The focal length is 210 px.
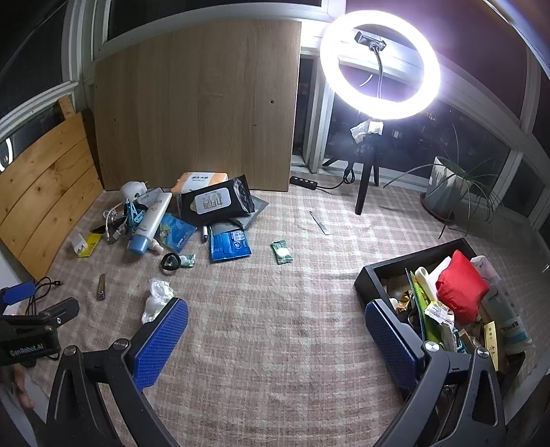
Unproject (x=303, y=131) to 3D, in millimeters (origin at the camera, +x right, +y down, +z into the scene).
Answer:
(85, -311, 578)

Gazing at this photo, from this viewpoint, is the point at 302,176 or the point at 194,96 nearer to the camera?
the point at 194,96

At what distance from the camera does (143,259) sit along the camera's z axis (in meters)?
0.33

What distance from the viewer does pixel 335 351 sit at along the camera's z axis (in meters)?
0.25

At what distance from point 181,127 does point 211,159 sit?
0.371 ft

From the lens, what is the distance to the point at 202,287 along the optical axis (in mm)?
304

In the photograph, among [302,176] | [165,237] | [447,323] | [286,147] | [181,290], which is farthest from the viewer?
[302,176]

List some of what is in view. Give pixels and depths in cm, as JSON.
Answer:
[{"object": "black box", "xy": [374, 271], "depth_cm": 30.2}]

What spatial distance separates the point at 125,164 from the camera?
477 millimetres

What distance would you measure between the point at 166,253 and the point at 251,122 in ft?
1.06

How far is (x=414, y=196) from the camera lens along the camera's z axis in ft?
1.78

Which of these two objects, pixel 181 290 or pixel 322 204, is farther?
pixel 322 204

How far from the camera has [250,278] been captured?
1.059ft

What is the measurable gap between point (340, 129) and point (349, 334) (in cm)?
51.2

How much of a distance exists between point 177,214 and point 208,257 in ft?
0.48

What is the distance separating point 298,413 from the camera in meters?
0.19

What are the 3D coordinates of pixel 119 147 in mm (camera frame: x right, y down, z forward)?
(-440, -247, 441)

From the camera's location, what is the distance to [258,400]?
0.20 metres
